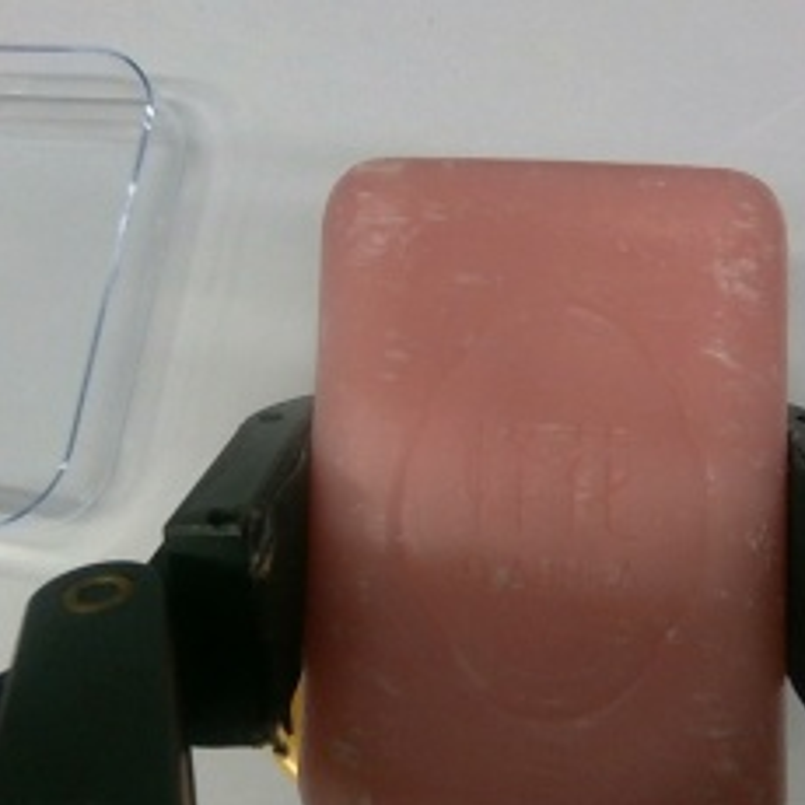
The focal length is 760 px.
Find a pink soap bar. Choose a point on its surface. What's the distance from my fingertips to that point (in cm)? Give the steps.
Where the fingertips would meet: pixel (514, 463), depth ≈ 11.2 cm
Pink soap bar: pixel (544, 621), depth ≈ 6.9 cm
Forward = object depth - fingertip depth = 6.9 - 11.2 = -4.3 cm
Right of the fingertips ≈ -0.1 cm
Down from the fingertips ≈ 1.2 cm
Distance = √(forward² + right² + down²) = √((-4.3)² + (-0.1)² + 1.2²) = 4.5 cm
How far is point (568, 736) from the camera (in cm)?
6.8
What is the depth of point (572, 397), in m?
0.068
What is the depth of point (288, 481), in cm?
7.7
